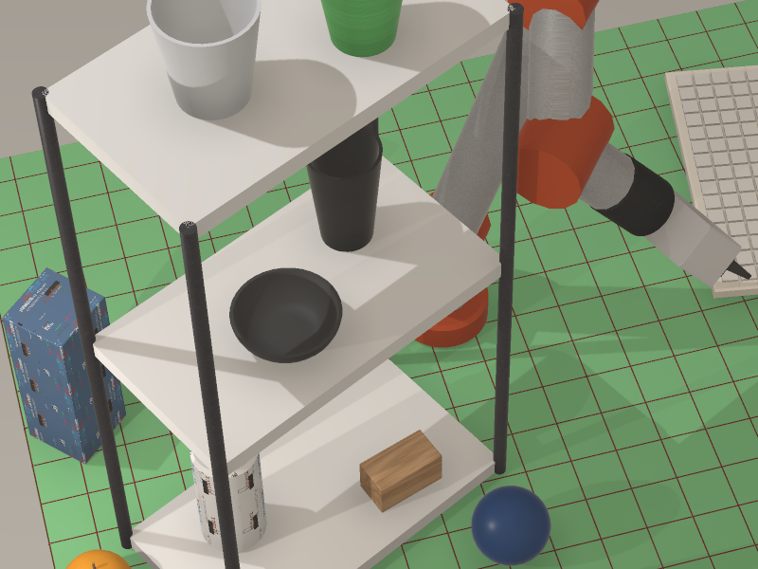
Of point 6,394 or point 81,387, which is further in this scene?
point 6,394

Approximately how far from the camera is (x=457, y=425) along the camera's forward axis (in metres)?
2.30

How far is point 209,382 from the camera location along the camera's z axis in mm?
1805

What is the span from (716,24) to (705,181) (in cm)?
24.2

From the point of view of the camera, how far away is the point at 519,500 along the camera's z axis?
7.142ft

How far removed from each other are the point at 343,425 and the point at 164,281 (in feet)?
0.88

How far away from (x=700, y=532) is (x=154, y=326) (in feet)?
1.90

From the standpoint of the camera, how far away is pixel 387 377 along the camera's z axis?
7.651 feet

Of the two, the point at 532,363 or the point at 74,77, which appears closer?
the point at 74,77

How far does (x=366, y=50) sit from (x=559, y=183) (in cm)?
26.0

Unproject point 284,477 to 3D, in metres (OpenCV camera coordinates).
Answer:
(-0.089, 0.182, 2.263)

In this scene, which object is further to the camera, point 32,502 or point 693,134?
point 32,502

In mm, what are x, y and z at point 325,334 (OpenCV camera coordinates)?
(-44, 41, 1976)

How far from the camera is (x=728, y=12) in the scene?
8.694 ft

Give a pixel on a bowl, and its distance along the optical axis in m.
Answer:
(285,315), 1.996 m

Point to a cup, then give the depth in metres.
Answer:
[347,190], 1.964 metres

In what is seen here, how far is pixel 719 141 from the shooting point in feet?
8.24

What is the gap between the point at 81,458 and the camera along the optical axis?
7.519 ft

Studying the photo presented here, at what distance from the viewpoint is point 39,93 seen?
1751 millimetres
